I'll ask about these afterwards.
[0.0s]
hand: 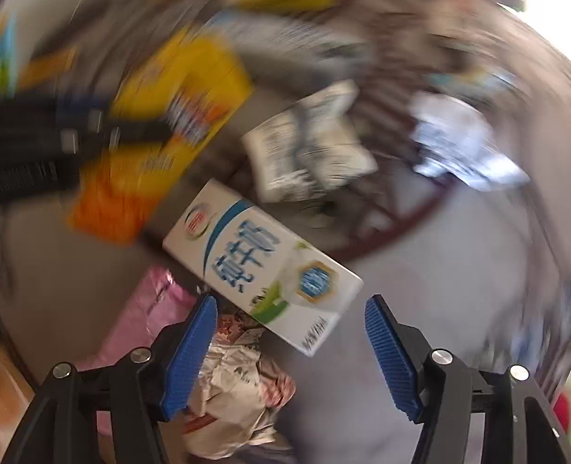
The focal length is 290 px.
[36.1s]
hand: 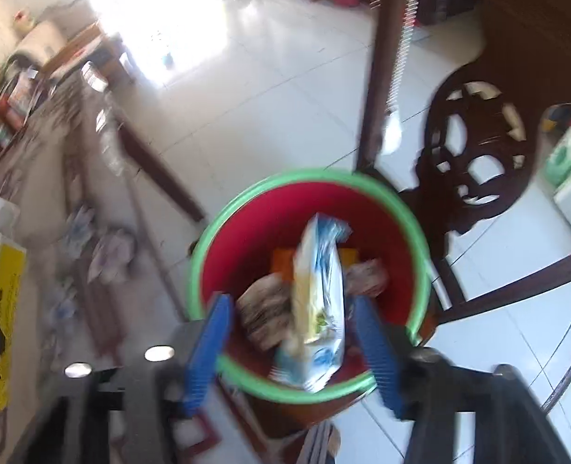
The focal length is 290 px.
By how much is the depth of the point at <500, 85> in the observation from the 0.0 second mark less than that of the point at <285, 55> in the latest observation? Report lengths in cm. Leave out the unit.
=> 128.5
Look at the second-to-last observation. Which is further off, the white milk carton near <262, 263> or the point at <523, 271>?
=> point at <523, 271>
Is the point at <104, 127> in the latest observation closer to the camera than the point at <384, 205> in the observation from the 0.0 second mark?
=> no
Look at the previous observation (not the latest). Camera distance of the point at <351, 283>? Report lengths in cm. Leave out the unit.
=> 15.0
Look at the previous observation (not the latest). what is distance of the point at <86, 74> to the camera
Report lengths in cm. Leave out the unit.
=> 26.2
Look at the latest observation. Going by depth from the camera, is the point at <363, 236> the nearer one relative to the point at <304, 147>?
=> yes
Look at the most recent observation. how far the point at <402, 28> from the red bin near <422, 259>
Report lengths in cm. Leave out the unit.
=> 30.7
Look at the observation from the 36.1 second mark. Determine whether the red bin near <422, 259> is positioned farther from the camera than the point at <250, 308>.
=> no
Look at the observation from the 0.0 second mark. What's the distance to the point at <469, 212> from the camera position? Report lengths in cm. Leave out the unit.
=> 19.8
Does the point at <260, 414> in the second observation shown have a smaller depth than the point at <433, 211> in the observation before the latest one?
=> no
